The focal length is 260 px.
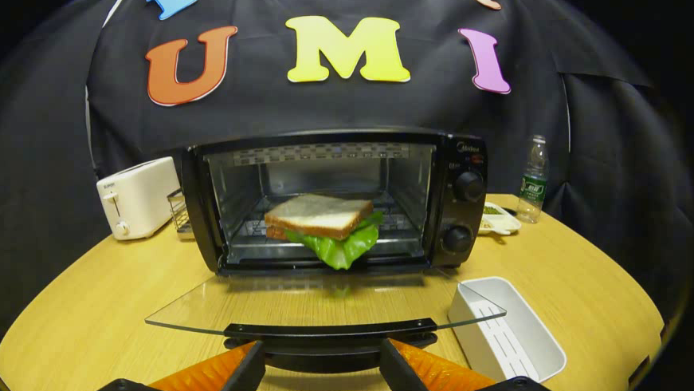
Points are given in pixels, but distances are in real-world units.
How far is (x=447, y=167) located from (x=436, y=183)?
0.023m

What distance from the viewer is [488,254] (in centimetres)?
33.0

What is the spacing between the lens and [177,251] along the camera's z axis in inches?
13.43

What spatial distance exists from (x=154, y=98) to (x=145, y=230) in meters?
0.461

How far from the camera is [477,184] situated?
0.238m

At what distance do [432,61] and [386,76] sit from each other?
0.507ft

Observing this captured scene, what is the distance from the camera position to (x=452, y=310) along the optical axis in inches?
8.44

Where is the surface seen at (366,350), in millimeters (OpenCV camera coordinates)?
(14, 101, 122)

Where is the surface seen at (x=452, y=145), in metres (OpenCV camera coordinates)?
(0.104, -0.059, 0.235)

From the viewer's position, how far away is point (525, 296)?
0.232 meters

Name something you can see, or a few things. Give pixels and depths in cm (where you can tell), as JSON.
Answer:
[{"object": "divided snack plate", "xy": [498, 219], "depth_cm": 42.5}, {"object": "water bottle", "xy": [535, 179]}, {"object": "round wooden table", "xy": [90, 317]}, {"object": "black electric oven", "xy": [461, 215], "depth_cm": 25.9}, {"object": "white rectangular tray", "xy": [507, 330], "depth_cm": 17.9}, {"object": "white toaster", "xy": [139, 198], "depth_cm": 35.9}]

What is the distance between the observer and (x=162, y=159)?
46.6 centimetres

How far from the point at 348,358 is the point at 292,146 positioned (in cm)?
20.0

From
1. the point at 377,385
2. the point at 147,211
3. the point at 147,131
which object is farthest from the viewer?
the point at 147,131

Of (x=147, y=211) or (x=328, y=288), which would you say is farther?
(x=147, y=211)

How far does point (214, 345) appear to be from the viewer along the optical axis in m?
0.176

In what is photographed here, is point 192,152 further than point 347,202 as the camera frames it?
No

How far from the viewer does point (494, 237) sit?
0.384m
